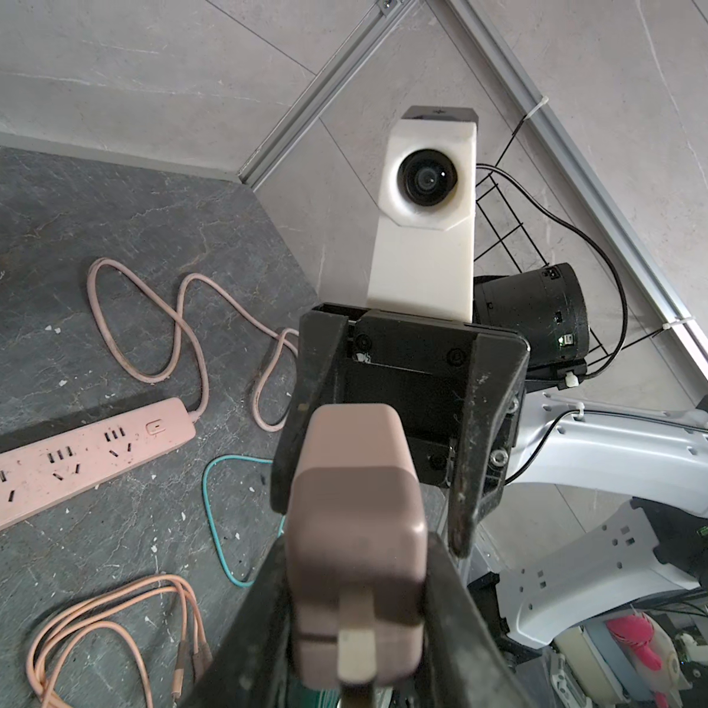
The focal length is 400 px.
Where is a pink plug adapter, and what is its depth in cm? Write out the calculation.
Pixel: (356, 521)
Opposite edges: (285, 547), (427, 544)
Apparent size = sqrt((427 - 285)^2 + (547 - 544)^2) = 142 px
Actual size ≈ 2.4 cm
Distance = focal length * actual size / apparent size = 400 * 2.4 / 142 = 6.8 cm
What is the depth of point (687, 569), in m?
0.32
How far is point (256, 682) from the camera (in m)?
0.06
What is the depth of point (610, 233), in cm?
61.0
